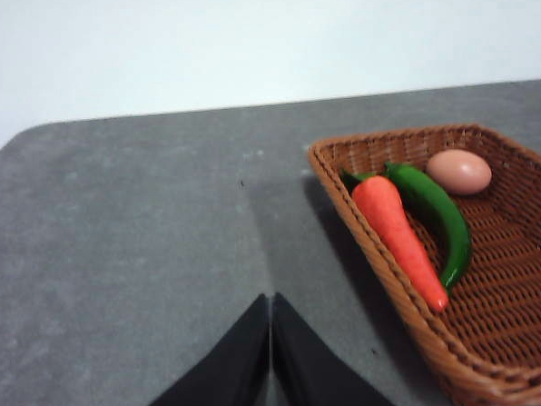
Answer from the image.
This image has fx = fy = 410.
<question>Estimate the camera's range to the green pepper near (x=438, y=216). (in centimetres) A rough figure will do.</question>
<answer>34</answer>
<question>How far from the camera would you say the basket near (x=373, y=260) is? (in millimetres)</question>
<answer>260</answer>
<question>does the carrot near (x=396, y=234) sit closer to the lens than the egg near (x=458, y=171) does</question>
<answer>yes</answer>
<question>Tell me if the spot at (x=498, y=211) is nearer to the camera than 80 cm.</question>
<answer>yes</answer>
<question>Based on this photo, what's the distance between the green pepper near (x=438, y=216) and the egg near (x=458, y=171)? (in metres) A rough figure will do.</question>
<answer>0.07</answer>
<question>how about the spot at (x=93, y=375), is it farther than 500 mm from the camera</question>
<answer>no</answer>
